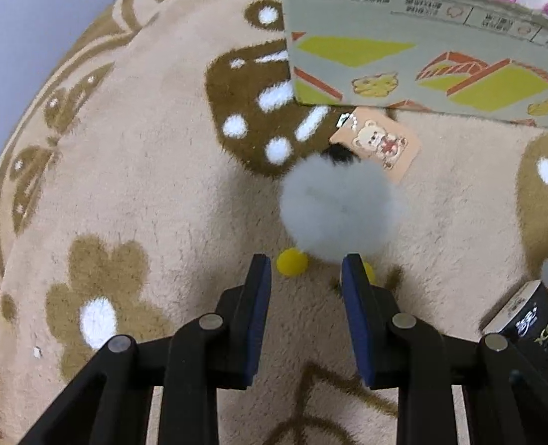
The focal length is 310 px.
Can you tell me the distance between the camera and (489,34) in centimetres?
9.7

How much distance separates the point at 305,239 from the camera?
0.177 meters

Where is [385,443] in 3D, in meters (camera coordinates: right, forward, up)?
(0.061, 0.142, -0.137)

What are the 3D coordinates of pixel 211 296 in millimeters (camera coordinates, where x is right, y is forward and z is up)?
(-37, 176, -44)

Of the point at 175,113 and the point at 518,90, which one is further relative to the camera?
the point at 175,113

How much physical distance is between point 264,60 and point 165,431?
0.220m

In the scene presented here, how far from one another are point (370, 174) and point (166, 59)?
0.188 meters

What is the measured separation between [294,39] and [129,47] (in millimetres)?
197

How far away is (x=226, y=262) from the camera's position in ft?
0.590

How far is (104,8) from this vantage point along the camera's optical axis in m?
0.839

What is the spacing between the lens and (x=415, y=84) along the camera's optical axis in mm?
154

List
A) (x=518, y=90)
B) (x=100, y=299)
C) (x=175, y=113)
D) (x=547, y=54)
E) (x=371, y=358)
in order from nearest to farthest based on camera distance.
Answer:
(x=371, y=358), (x=547, y=54), (x=518, y=90), (x=100, y=299), (x=175, y=113)

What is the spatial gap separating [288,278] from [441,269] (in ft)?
0.296

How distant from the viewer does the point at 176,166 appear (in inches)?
7.78

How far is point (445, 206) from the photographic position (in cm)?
16.9

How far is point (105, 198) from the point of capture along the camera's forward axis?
0.199 metres

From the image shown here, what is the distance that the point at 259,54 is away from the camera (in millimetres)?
204

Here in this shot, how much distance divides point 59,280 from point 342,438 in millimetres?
219

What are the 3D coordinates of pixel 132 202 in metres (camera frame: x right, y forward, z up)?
(-0.098, 0.196, 0.011)

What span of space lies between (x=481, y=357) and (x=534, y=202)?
0.560 feet

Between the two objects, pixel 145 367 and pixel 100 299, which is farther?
pixel 100 299

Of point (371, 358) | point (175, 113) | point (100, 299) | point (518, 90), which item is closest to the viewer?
point (371, 358)
